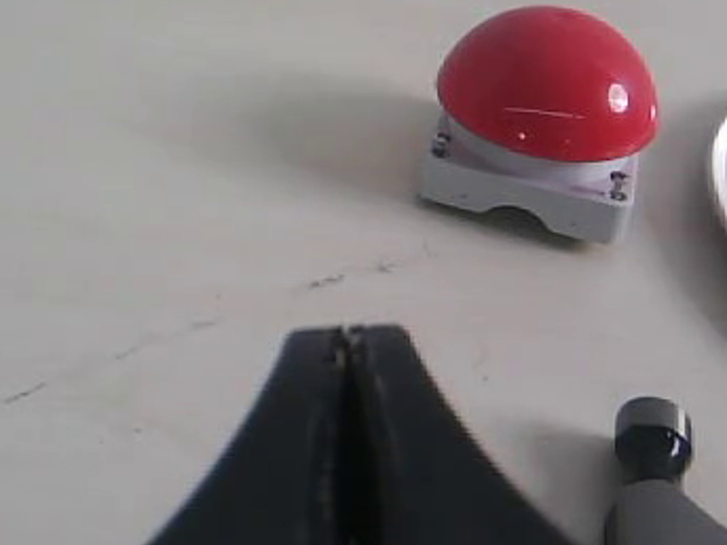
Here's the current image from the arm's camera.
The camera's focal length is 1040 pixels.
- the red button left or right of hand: Right.
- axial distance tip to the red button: 28.9 centimeters.
